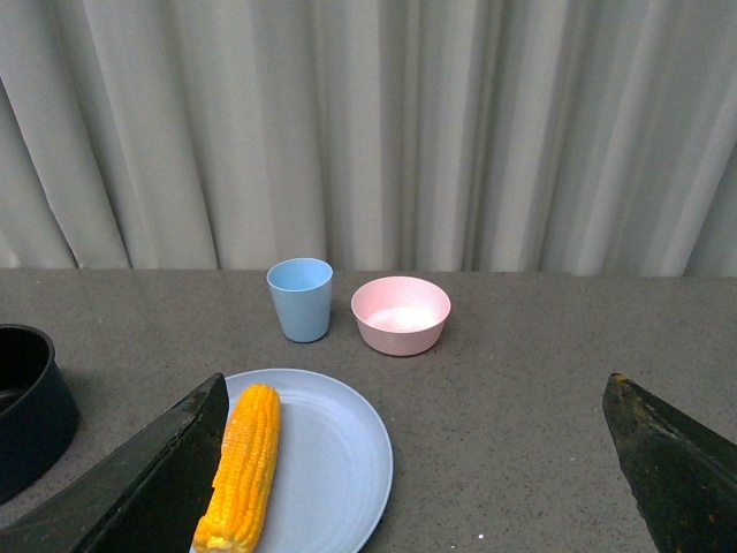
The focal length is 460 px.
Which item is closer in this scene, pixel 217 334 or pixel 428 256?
pixel 217 334

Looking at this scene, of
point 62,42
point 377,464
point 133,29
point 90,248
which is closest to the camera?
point 377,464

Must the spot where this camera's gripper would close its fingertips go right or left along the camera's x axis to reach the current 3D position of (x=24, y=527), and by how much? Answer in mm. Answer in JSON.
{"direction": "left", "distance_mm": 53}

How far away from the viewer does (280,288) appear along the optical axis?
0.556 metres

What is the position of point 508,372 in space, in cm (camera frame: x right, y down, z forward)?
(15.5, 10.1, 50.8)

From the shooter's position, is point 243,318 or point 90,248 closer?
point 243,318

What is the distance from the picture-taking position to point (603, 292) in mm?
654

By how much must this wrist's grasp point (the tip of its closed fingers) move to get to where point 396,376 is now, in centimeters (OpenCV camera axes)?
(2.3, 8.1, 40.6)

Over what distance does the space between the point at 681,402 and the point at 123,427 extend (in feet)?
1.855

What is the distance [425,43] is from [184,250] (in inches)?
17.75

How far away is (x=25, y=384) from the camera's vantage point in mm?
477

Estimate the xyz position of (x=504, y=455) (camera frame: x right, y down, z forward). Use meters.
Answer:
(0.123, 0.157, 0.413)

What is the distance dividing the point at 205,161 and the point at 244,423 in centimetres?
40.1

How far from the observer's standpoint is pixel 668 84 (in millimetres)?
586

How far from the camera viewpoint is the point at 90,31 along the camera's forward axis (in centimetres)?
53.4

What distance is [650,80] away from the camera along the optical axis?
56.9 centimetres

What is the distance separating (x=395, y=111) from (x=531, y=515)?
0.489 m

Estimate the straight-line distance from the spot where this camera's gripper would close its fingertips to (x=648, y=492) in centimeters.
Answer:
5.0

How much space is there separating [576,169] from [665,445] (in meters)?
0.655

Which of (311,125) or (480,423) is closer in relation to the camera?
(480,423)

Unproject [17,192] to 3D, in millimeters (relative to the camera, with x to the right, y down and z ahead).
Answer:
(-504, -128, 651)

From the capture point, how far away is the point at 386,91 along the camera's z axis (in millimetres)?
585

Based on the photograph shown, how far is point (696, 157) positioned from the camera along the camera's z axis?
0.611 m

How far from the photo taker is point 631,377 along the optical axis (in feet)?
1.644

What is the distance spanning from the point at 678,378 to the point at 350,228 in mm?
455

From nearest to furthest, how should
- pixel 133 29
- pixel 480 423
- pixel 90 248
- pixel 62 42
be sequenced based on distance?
pixel 480 423
pixel 133 29
pixel 62 42
pixel 90 248

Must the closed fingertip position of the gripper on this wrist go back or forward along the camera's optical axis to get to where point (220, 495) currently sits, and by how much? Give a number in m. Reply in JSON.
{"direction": "forward", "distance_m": 0.222}
